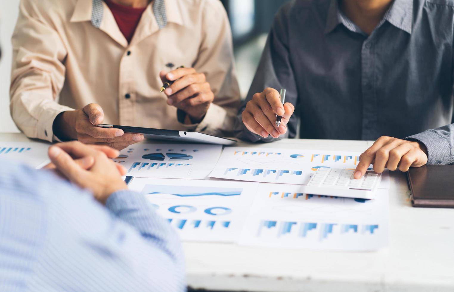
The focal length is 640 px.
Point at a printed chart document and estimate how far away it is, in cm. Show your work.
Position in the image: (279, 163)
Edges: (215, 166), (388, 174)
Size in the image = √((388 − 215)² + (174 − 166)²) = 173 px
True size ≈ 30.4 cm
Depth = focal length × true size ÷ size in the image = 640 × 30.4 ÷ 173 = 112.5 cm
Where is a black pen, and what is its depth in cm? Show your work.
Position in the image: (283, 102)
Edges: (277, 127), (283, 89)
Size in the image = √((283 − 277)² + (127 − 89)²) = 38 px
True size ≈ 6.9 cm
Depth = focal length × true size ÷ size in the image = 640 × 6.9 ÷ 38 = 116.2 cm
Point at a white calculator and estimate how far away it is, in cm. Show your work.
Position in the image: (343, 183)
Edges: (309, 182), (379, 184)
Size in the image = √((379 − 309)² + (184 − 182)²) = 70 px
True size ≈ 10.9 cm
Depth = focal length × true size ÷ size in the image = 640 × 10.9 ÷ 70 = 99.7 cm
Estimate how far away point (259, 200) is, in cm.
97.5
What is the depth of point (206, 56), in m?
1.491
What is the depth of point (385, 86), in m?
1.339
